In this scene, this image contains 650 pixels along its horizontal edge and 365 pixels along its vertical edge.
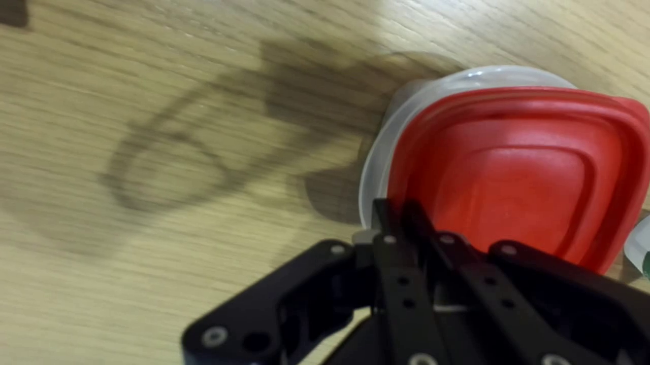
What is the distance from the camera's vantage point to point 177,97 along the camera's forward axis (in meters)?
0.216

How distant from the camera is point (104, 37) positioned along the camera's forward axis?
19.7 centimetres

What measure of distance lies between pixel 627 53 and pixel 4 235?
417mm

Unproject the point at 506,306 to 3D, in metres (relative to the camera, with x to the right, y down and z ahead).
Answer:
(0.042, 0.029, 0.088)

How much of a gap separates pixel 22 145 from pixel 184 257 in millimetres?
121

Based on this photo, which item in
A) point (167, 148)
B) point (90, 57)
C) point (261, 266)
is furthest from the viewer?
point (261, 266)

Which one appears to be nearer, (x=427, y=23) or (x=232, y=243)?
(x=427, y=23)

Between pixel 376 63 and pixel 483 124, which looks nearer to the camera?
pixel 483 124

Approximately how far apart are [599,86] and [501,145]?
132mm

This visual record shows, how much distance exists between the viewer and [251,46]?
0.675ft

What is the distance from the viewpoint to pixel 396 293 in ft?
0.302

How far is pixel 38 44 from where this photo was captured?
0.646 feet

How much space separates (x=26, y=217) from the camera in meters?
0.247

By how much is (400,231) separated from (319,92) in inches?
4.64

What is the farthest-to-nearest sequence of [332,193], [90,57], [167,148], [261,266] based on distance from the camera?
[261,266] > [332,193] > [167,148] > [90,57]

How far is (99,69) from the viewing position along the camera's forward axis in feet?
0.673

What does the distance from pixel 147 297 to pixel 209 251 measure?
6.9cm

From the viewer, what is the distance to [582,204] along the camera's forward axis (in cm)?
17.6

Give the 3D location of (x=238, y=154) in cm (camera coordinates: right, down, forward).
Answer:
(-5.7, -1.9, 23.8)

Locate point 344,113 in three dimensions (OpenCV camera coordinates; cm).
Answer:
(1.0, -4.4, 23.0)

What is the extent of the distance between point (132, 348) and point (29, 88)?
0.731 ft

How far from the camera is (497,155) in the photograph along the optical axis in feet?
0.529

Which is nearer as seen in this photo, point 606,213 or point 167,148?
point 606,213
